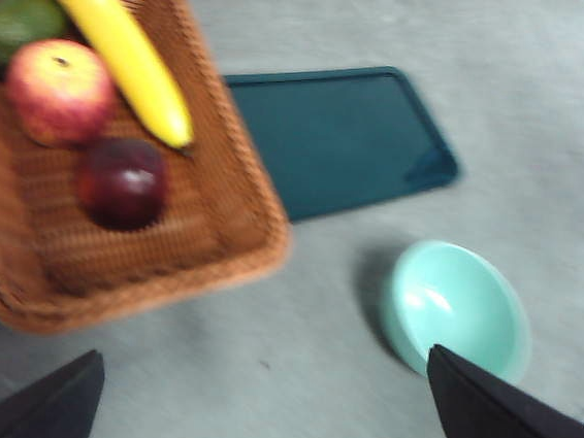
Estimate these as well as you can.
### If the frame stays fixed, which way must the picture move to put the yellow banana in the centre, left or right?
Right

### Which side of the frame, left or right, holds the red-orange apple?
Left

### From the viewpoint of someone looking out from the camera, is the red-orange apple on their left or right?
Left

### Which sideways error, left or right from the camera's view, does the gripper have when the yellow banana is the reference?
Right

### Which side of the green fruit at (x=7, y=26), left or right from the camera's view, is farther from the dark maroon plum for a hand to reach in?
Left

### Which direction word would mislead someone about where the green fruit at (x=7, y=26) is relative to the dark maroon plum, left or right?
Right

